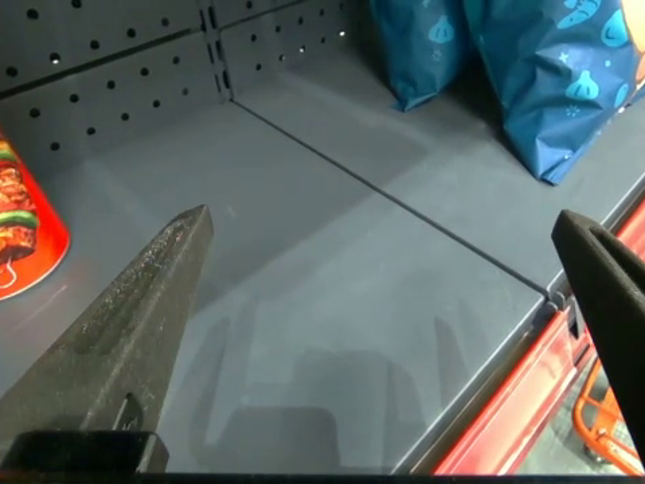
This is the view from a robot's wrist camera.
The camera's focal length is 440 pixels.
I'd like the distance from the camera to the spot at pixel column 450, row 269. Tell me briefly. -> Somewhere near 20.6 centimeters.
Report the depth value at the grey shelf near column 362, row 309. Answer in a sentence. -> The camera is 19.3 centimeters from the grey shelf near column 362, row 309.
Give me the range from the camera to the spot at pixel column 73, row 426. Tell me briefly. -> I'd say 6.5 centimeters.
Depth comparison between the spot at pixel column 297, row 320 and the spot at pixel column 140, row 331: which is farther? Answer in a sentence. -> The spot at pixel column 297, row 320 is the more distant one.
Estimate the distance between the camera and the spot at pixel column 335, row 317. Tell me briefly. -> Estimated at 19.1 centimeters.
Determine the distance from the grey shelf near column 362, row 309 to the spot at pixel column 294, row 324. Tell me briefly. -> approx 3.0 centimeters
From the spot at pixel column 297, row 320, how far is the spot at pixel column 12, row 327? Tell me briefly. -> Looks like 12.8 centimeters.
